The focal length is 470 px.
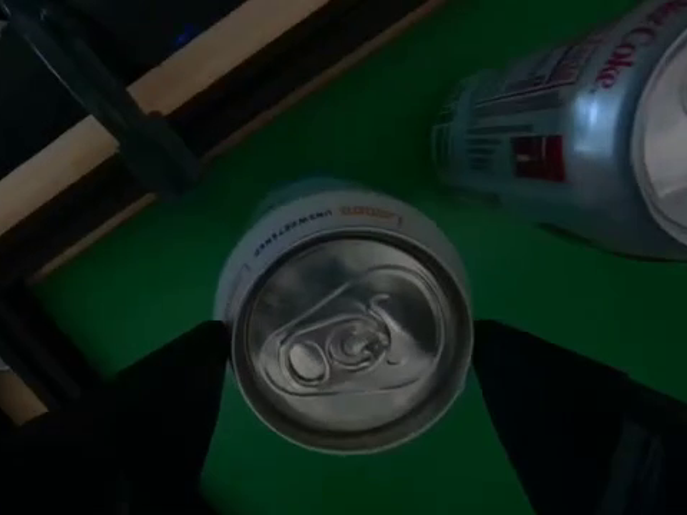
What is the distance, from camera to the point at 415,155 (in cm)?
20.6

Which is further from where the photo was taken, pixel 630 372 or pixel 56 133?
pixel 630 372

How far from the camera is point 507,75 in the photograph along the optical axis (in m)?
0.146

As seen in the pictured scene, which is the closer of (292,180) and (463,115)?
(463,115)

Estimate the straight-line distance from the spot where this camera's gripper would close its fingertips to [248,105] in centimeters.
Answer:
10.7

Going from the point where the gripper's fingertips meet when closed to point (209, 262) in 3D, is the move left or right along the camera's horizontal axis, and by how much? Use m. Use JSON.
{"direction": "left", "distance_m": 0.061}

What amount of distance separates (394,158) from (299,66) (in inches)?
2.26

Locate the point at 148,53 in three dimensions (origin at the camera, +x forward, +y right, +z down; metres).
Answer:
(0.175, -0.076, -0.080)

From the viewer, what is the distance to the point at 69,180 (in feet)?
0.523

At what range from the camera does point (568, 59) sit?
11.5 centimetres

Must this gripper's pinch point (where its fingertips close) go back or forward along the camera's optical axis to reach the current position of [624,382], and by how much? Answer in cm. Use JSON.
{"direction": "back", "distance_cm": 3.4}

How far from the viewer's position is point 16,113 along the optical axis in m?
0.171

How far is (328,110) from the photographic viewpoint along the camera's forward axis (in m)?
0.197

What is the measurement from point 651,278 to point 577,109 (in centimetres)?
16.7

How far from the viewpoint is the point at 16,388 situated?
197 millimetres

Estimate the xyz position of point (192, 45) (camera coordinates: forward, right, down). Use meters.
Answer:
(0.159, -0.053, -0.075)

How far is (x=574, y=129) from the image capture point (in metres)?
0.105

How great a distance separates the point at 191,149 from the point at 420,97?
0.098 m

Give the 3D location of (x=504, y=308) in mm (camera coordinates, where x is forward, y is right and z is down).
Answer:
(228, 76, 24)

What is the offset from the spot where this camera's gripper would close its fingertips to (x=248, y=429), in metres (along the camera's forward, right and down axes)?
(0.118, -0.048, 0.066)

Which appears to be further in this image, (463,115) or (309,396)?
(463,115)

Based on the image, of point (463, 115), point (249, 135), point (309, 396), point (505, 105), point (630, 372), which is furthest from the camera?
point (630, 372)

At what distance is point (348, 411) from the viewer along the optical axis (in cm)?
10.8

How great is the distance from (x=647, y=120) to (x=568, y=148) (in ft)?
0.050

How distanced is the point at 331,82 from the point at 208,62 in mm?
55

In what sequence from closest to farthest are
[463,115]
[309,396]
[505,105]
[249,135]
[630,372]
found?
1. [309,396]
2. [505,105]
3. [463,115]
4. [249,135]
5. [630,372]

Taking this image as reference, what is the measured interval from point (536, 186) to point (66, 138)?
0.153 meters
